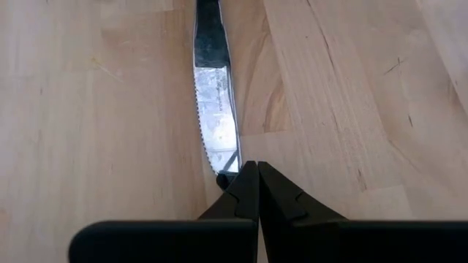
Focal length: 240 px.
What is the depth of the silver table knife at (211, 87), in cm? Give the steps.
Actual size ≈ 2.0 cm
Edges: (195, 89), (232, 85)
Size in pixels = √((232 - 195)² + (89 - 85)²) = 37 px
Depth = focal length × actual size / size in pixels = 240 × 2.0 / 37 = 13.0 cm
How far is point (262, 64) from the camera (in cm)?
14.1
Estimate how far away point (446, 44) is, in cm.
14.8
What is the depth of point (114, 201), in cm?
12.1
